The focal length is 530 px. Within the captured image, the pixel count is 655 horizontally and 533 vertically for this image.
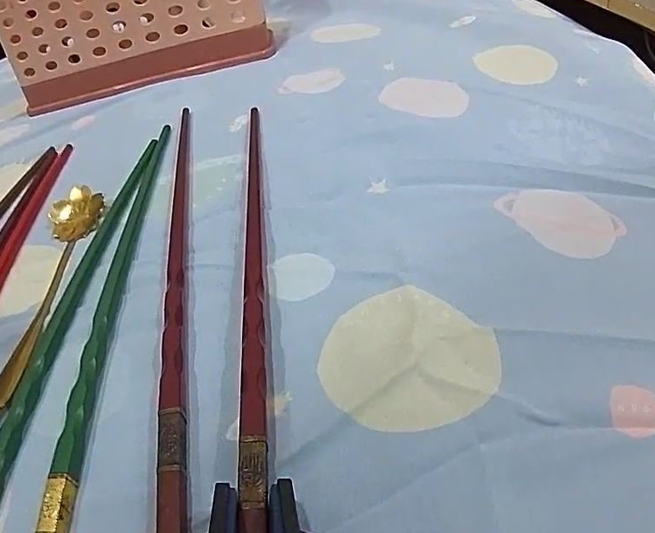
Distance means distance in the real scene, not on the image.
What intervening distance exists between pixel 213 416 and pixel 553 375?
3.97 inches

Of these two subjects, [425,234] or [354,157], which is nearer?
[425,234]

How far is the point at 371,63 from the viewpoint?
12.45 inches

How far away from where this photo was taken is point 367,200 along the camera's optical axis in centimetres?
21.3

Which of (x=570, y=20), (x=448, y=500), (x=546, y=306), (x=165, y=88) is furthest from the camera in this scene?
(x=570, y=20)

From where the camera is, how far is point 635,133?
0.807ft

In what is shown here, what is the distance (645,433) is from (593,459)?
0.021 m

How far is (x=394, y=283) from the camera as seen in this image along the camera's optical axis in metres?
0.178

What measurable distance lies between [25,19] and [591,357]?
0.376 m

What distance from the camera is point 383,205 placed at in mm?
210

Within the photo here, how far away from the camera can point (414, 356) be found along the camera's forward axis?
15.6 cm

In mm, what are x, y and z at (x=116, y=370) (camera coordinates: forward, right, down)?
(162, -68, 33)

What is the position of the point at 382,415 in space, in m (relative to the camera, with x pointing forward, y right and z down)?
(0.142, 0.015, 0.040)

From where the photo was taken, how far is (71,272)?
0.668 feet

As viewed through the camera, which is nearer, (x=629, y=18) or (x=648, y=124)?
(x=648, y=124)

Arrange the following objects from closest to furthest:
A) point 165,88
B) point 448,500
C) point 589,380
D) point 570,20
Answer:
point 448,500
point 589,380
point 165,88
point 570,20

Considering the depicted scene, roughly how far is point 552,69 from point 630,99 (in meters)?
0.052

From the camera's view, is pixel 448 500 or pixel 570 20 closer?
pixel 448 500

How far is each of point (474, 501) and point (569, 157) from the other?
0.565 feet

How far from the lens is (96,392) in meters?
0.156

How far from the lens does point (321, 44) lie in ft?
1.144

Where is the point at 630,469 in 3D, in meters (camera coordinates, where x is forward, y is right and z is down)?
(0.123, 0.085, 0.050)

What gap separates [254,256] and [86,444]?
87mm
